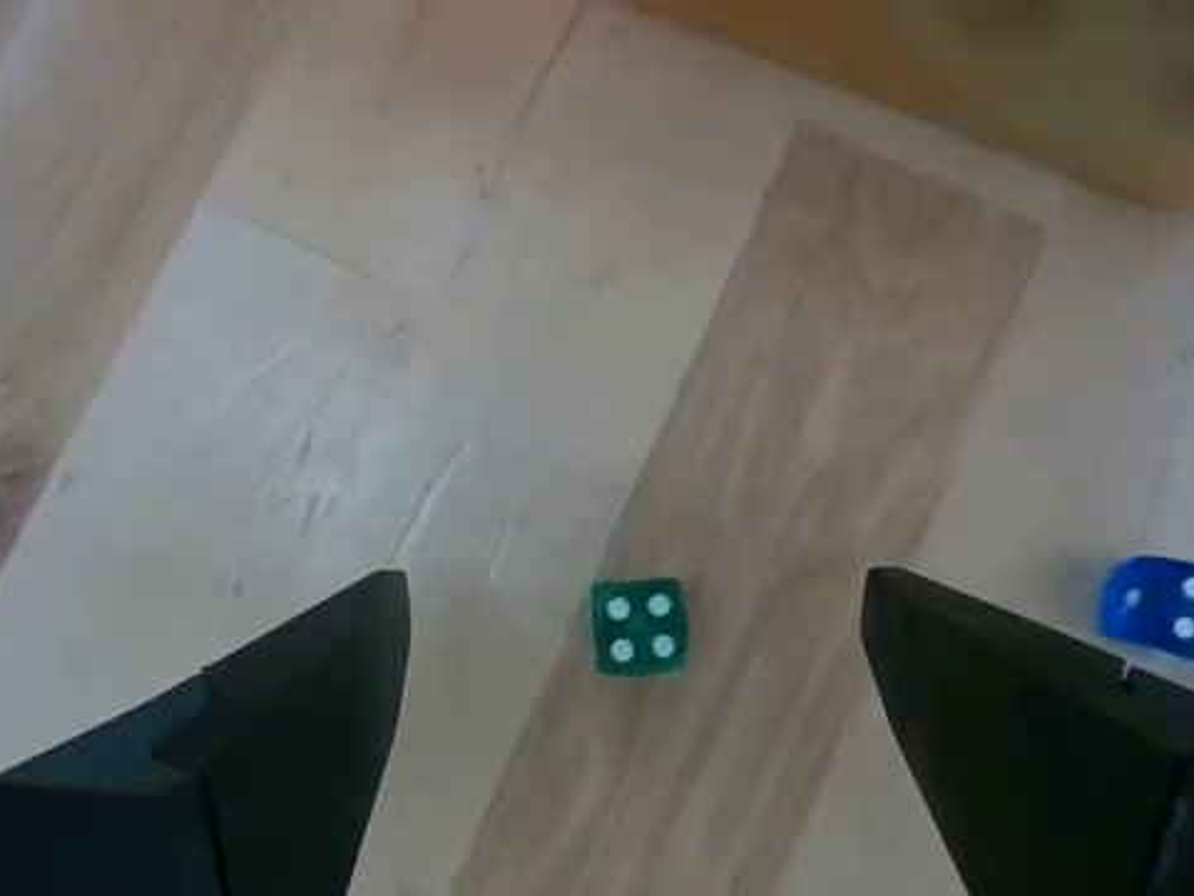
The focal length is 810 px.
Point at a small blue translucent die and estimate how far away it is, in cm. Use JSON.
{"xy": [1175, 606], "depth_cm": 11.6}
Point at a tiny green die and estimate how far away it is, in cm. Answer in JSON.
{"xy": [638, 608], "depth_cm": 11.7}
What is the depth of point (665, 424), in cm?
13.2
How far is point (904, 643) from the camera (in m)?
0.096
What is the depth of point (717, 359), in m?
0.133
